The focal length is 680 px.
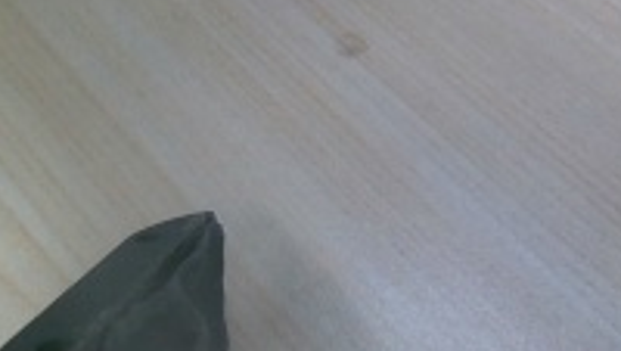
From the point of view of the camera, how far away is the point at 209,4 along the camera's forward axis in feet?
0.478

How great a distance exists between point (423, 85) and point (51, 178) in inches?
2.69

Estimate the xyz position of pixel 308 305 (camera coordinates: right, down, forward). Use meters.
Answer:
(0.000, 0.021, 0.107)

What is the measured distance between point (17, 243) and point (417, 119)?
0.233ft

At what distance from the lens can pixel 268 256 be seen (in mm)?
113

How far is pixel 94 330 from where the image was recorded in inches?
2.41

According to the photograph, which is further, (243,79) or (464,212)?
(243,79)

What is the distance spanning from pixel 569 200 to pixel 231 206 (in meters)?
0.058

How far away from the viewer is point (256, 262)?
113 mm

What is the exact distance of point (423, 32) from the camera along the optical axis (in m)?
0.134

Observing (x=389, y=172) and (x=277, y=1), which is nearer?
(x=389, y=172)

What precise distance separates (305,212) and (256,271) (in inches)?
0.51

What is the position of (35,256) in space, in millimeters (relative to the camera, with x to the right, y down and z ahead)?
(-44, 14, 120)

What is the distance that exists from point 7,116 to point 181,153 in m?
0.035

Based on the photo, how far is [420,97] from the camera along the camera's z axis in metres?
0.125

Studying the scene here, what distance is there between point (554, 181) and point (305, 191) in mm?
43

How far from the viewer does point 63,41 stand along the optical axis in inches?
5.72

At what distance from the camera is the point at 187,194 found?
122 millimetres

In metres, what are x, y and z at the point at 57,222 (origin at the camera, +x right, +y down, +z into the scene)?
(-0.042, 0.008, 0.123)

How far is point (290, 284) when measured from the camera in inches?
4.31
